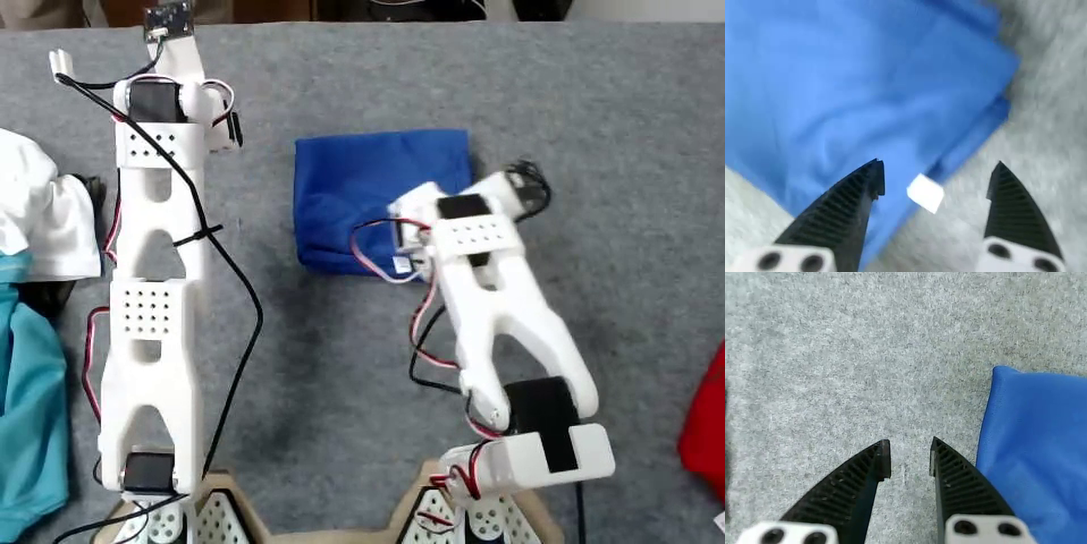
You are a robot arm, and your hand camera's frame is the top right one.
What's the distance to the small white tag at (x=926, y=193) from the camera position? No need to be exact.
0.15 meters
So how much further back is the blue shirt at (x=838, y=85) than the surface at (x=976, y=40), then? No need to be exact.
0.05 meters
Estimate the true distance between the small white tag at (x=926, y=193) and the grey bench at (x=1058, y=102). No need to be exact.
0.08 meters
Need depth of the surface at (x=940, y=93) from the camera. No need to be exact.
0.14 meters
